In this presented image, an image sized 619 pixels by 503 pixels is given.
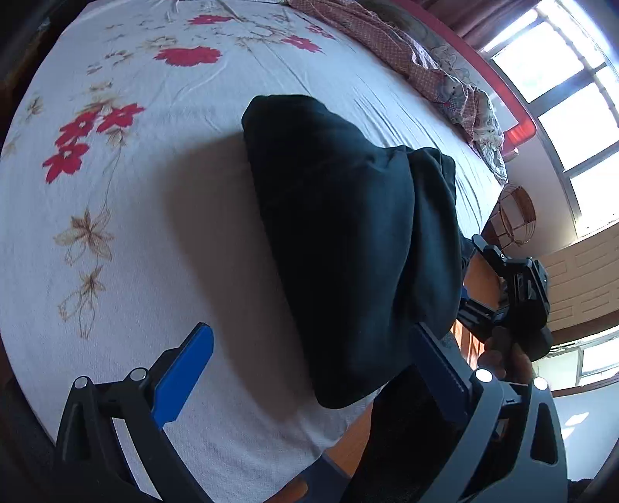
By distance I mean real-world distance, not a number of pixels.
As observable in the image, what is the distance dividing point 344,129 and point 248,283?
0.150m

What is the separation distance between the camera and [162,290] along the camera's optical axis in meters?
0.147

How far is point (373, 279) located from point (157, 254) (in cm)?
16.0

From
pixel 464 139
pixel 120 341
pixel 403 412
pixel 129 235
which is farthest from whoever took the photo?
pixel 464 139

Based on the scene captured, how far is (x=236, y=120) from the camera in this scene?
8.79 inches

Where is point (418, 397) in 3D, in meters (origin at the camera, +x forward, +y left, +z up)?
(0.239, -0.137, -0.171)

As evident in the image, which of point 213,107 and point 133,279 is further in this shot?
point 213,107

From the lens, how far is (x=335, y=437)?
180 mm

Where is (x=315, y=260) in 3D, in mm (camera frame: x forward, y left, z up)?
(169, -4, 0)

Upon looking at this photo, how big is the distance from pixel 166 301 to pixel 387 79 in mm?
743

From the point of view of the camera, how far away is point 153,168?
0.547 ft

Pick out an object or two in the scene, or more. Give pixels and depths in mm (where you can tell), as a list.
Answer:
- bed (154, 232): 155 mm
- pink checked blanket (406, 50)

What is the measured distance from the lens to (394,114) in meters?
0.421

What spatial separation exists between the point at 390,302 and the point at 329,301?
50mm

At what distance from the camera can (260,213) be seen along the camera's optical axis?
0.199 meters

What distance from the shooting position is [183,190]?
176 millimetres

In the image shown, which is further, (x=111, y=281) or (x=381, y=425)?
(x=381, y=425)

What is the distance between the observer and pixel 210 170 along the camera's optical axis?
0.192 metres
